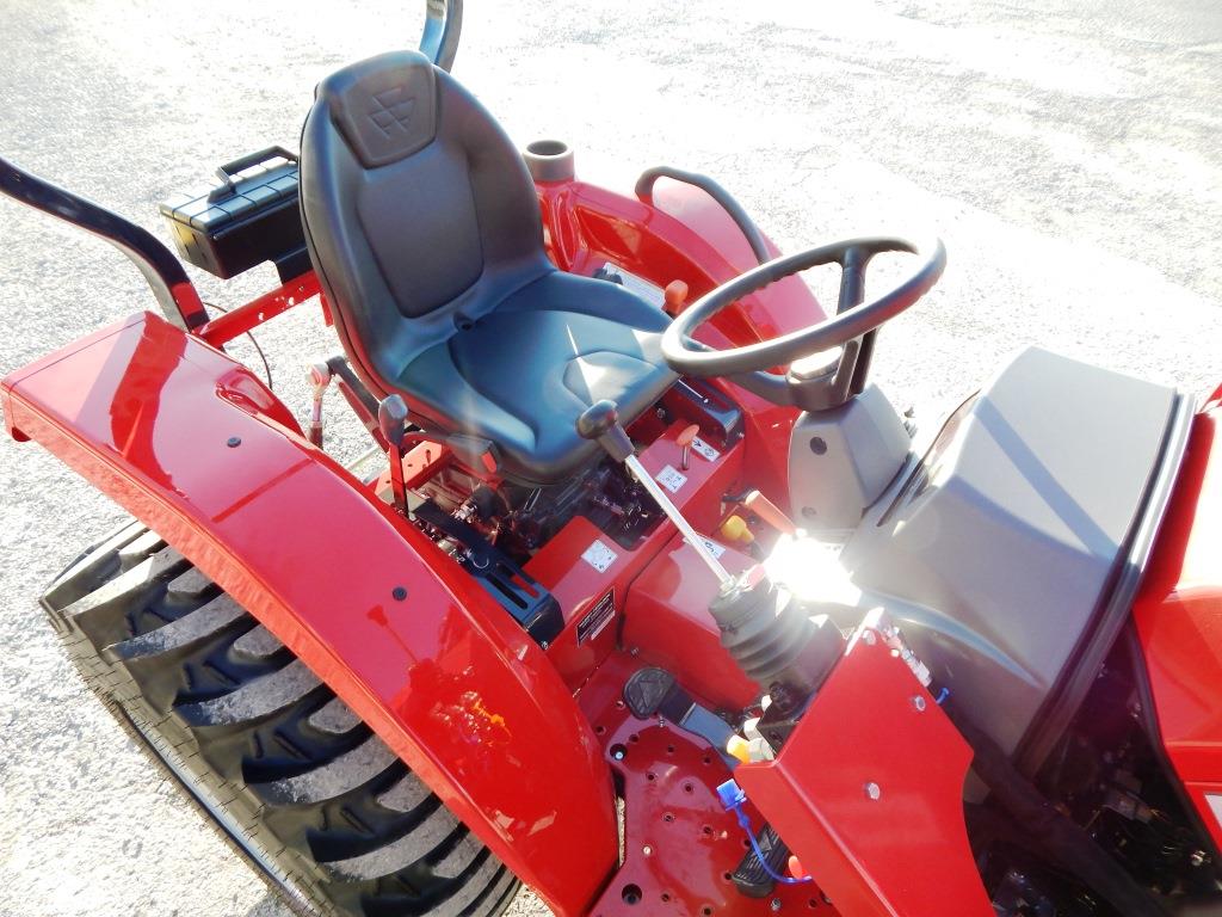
Need to know the nearer one: the gear shift lever at (623, 453) or the seat cushion at (545, 371).
Answer:
the gear shift lever
Quick one: depth of the tractor seat at (462, 271)? A rough figure will do.
Answer:
7 feet
If you measured straight from the tractor seat at (462, 271) to the gear shift lever at (623, 453) with a ruler, what would you get? A rough figure will do.
Answer:
2 feet
i need the depth for the spot at pixel (507, 215)
A rough figure will do.
Answer:
7 feet
